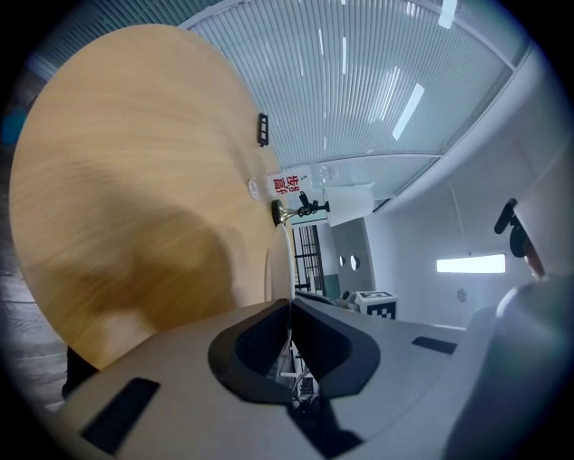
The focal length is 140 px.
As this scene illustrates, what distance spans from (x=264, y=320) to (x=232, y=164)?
28.0 centimetres

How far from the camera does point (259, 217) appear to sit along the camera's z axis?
1.308 feet

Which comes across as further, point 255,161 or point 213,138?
point 255,161

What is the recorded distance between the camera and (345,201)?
464mm

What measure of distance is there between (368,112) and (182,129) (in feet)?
2.854

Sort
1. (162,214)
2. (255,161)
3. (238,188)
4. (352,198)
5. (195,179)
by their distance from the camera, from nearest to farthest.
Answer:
1. (162,214)
2. (195,179)
3. (238,188)
4. (255,161)
5. (352,198)

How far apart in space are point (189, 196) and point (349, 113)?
0.858 m

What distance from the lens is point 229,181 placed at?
0.247m

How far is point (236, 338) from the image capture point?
54mm

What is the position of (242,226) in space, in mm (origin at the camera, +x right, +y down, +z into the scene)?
(-99, -8, 296)

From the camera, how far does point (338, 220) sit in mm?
483

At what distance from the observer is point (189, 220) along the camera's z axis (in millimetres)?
154

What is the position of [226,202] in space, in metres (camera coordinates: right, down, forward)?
(-0.111, -0.050, 0.237)

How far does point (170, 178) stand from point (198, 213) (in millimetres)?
60

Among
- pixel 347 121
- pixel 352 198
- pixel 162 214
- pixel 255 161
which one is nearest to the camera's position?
pixel 162 214

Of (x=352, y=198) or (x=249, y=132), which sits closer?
(x=249, y=132)

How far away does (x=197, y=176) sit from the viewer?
0.546 feet

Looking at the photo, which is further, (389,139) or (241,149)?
(389,139)

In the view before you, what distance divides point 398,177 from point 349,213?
109.7 cm

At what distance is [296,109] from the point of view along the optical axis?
1.888 ft

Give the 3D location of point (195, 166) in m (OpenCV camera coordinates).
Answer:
(-0.128, -0.089, 0.161)

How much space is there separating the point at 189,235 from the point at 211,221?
50 millimetres

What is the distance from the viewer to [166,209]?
0.397ft
